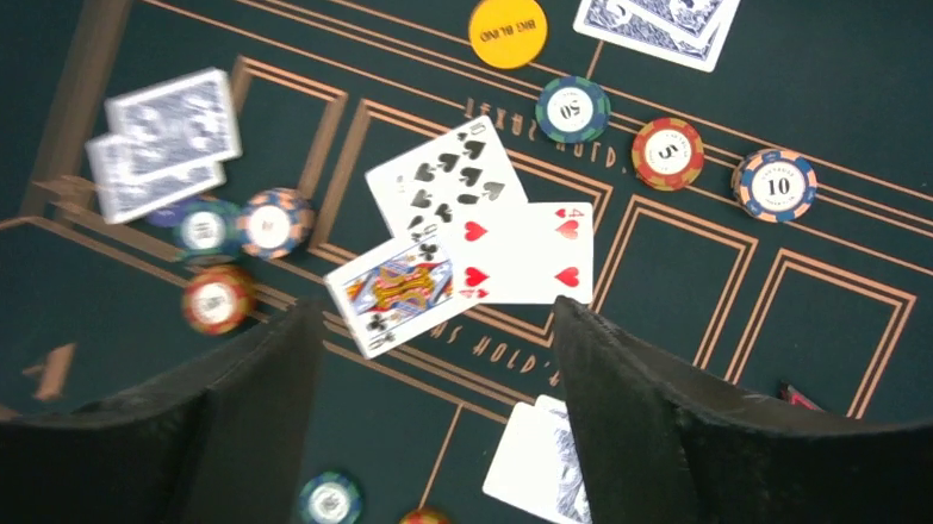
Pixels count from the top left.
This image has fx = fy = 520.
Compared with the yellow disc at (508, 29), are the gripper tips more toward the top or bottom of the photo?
bottom
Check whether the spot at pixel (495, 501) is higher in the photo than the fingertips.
no
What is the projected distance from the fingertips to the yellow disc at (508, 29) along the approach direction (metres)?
0.237
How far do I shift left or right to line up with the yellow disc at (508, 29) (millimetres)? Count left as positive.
-44
